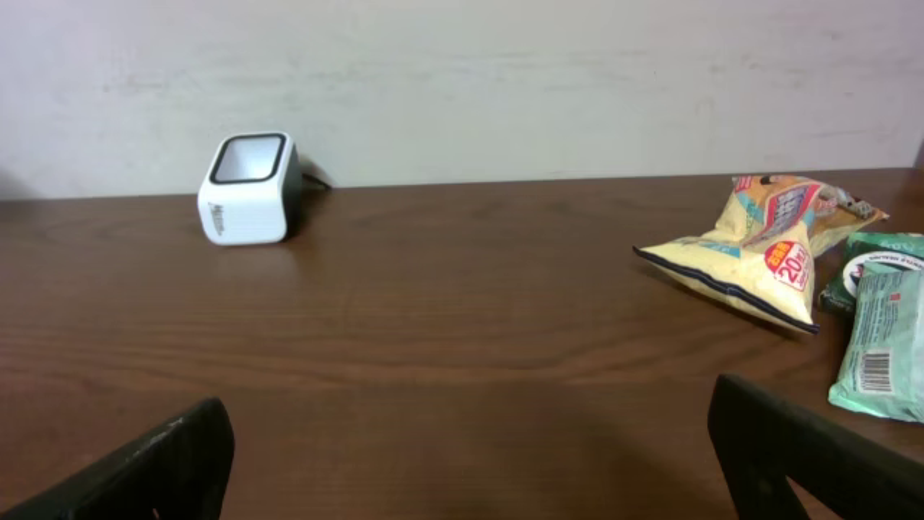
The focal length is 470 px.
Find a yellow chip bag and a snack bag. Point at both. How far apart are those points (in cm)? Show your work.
Yellow chip bag: pixel (745, 265), depth ≈ 33.9 cm
Snack bag: pixel (890, 250), depth ≈ 35.2 cm
Gap across the image ≈ 11.9 cm
Depth gap = 35.2 - 33.9 = 1.3 cm
Distance = sqrt(gap across the image^2 + depth gap^2) = sqrt(11.9^2 + 1.3^2) = 12.0 cm
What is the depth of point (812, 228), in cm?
35.4
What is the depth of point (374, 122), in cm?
56.6
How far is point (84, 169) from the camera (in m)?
0.614
